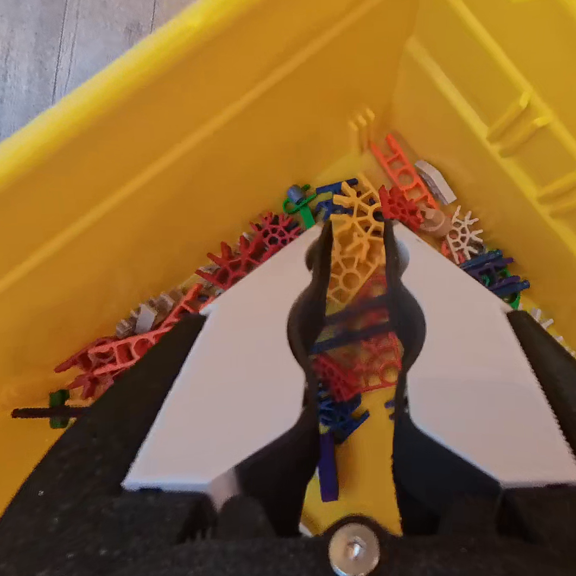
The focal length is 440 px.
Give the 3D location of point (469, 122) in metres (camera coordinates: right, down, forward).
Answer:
(0.056, -0.050, 0.121)

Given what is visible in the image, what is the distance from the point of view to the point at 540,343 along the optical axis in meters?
0.08

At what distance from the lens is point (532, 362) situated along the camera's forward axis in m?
0.08

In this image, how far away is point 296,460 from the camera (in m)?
0.07

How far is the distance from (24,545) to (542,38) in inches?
4.83

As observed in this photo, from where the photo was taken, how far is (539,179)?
0.368ft

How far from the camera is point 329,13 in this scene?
0.10 m

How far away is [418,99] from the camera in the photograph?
0.14 meters

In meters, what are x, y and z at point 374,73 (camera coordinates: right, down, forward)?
(0.028, -0.067, 0.130)

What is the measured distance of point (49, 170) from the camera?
9.0cm

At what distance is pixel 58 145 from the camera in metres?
0.09

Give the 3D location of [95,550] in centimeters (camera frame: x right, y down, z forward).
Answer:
(-2.3, 3.3, 6.2)

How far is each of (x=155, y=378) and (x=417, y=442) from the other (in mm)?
48

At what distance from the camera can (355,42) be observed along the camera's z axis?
111 mm
